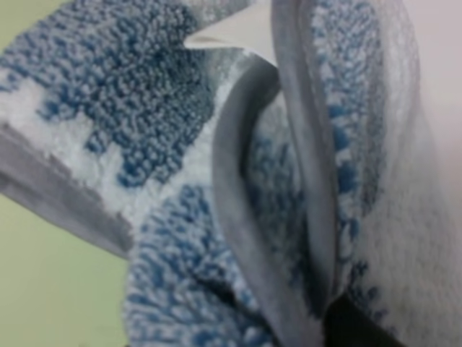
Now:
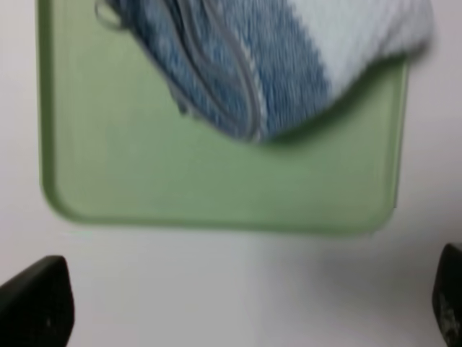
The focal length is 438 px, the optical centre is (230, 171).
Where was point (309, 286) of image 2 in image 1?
out of view
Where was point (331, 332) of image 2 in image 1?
out of view
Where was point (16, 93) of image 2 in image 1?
out of view
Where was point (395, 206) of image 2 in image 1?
out of view
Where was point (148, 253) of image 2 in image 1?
out of view
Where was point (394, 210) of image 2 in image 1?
out of view
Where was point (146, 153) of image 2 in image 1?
out of view
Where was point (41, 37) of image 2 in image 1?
out of view
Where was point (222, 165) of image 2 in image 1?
out of view
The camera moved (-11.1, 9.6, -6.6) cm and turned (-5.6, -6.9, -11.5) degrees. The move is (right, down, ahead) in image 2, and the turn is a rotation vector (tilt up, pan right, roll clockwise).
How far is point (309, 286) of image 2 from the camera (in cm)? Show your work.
In image 1: out of view, so can't triangulate
Depth ≈ 34.8 cm
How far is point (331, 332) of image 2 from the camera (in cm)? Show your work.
In image 1: out of view, so can't triangulate
Depth ≈ 35.1 cm
